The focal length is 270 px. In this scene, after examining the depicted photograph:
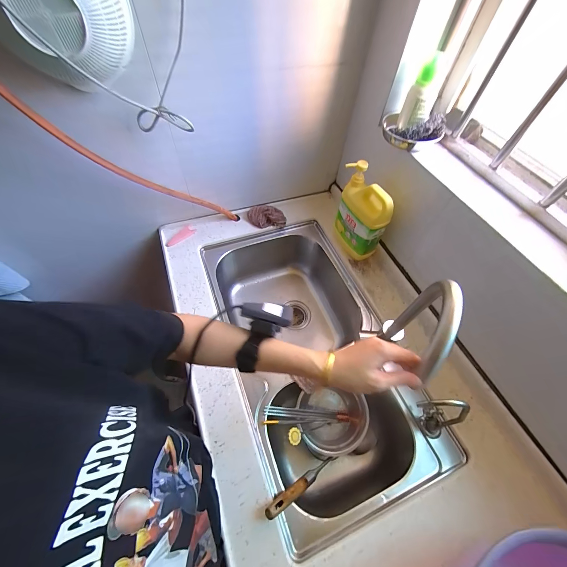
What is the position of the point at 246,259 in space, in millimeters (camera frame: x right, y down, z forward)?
(-124, -80, 897)

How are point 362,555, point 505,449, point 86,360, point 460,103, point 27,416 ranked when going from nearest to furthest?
point 27,416 → point 86,360 → point 362,555 → point 505,449 → point 460,103

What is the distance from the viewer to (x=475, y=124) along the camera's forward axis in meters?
0.579

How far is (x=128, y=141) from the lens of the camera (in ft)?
2.004

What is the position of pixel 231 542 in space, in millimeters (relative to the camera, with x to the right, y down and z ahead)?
(-88, 433, 445)

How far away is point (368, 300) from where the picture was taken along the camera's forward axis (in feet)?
2.392

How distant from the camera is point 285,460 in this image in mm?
675

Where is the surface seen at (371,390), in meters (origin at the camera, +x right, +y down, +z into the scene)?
(0.106, 0.129, 0.320)

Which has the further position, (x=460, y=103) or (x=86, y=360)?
(x=460, y=103)

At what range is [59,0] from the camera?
0.352 m

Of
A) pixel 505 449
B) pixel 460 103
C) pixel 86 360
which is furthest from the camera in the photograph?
pixel 460 103

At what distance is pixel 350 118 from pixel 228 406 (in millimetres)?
812

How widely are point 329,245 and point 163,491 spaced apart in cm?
75.6

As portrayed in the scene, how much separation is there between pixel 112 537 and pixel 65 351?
14.4 cm

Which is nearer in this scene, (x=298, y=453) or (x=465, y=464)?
(x=465, y=464)

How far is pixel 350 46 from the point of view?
2.009 feet

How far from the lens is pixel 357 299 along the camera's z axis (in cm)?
77.0

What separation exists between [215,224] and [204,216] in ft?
0.134

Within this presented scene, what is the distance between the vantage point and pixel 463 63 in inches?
23.12

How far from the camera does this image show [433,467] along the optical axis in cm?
53.5

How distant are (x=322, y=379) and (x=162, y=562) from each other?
215 millimetres

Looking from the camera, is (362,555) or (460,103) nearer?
(362,555)

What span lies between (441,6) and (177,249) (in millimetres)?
780
